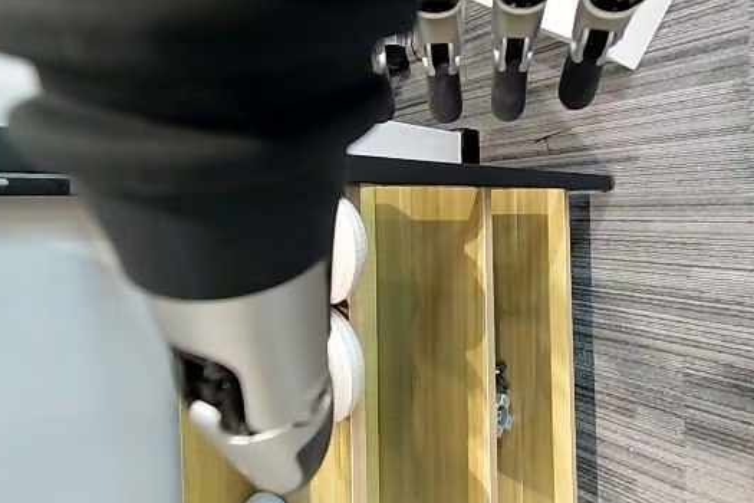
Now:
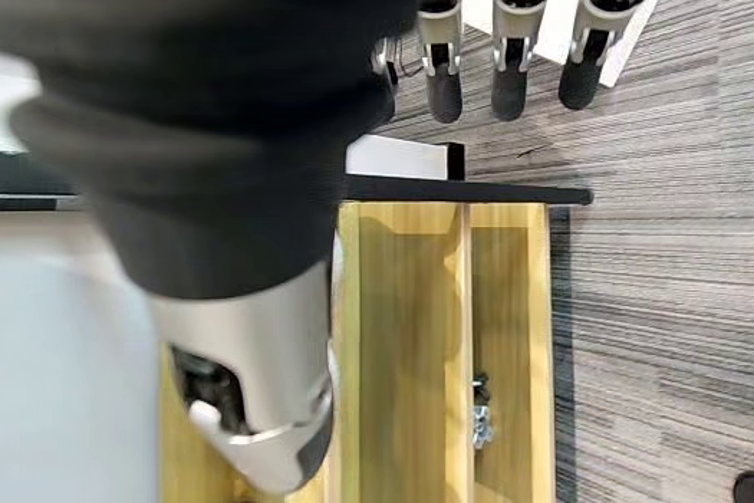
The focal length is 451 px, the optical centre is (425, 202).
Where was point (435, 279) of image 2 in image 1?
[456, 266]
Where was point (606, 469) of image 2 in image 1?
[628, 458]
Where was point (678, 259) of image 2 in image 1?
[704, 246]
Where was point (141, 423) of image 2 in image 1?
[161, 412]
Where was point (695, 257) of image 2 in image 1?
[723, 244]
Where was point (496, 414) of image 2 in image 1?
[515, 403]
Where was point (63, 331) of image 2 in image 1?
[82, 319]
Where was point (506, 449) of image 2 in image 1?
[526, 437]
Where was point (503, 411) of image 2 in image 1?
[522, 400]
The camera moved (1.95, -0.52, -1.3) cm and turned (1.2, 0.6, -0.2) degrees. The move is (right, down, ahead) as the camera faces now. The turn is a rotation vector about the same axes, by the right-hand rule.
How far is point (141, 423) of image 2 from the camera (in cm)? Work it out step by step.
In image 1: (161, 412)
Lens distortion: small
With the camera's turn undone = (161, 412) rotated by (-1.2, -0.6, 0.2) degrees = (151, 424)
Parallax in x = 151 - 141 = 10 px
Pixels from centre = 151 - 425 = -274 px
Depth = (focal length × move right - pixels from centre × move ahead) / parallax = (451 × 1.95 - (-274) × (-1.3)) / 10 = (879.45 - 356.2) / 10 = 523.25 / 10 = 52.3 cm
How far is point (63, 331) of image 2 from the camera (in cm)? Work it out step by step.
In image 1: (82, 319)
Lens distortion: small
With the camera's turn undone = (82, 319) rotated by (-1.2, -0.6, 0.2) degrees = (72, 329)
Parallax in x = 72 - 63 = 9 px, too small to triangulate
Depth ≈ 47.2 cm
